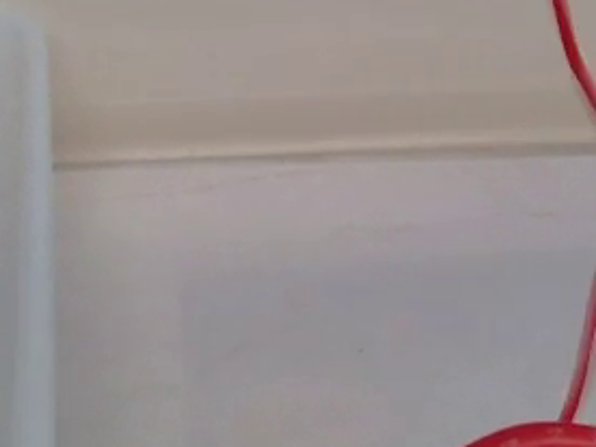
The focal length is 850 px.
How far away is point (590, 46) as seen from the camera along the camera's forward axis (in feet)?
1.91

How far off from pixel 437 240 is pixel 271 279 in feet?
0.36

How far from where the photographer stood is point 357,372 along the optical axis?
442mm

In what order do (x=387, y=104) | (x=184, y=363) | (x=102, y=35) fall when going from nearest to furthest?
(x=184, y=363), (x=102, y=35), (x=387, y=104)

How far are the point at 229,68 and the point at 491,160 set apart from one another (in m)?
0.19

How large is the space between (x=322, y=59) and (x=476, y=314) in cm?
19.7

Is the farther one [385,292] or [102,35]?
[102,35]

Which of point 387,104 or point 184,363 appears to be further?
point 387,104

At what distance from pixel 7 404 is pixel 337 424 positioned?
0.518 feet

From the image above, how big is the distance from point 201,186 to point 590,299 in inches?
9.84

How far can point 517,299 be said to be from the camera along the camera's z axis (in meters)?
0.49

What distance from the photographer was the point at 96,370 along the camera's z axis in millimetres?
432

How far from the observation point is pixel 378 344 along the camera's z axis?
457mm

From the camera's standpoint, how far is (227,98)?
56.9cm

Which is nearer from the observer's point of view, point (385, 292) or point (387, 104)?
point (385, 292)

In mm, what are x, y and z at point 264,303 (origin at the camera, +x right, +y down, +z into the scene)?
(-18, 45, 475)

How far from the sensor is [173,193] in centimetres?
54.3

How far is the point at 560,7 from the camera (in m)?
0.56

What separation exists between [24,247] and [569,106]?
41.6 centimetres

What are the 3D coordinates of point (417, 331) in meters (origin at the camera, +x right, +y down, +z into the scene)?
(0.066, 0.060, 0.466)

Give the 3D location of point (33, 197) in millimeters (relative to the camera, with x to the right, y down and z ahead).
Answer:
(-115, -11, 374)

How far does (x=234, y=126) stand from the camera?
0.58 metres

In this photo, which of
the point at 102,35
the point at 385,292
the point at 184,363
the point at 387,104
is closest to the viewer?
the point at 184,363
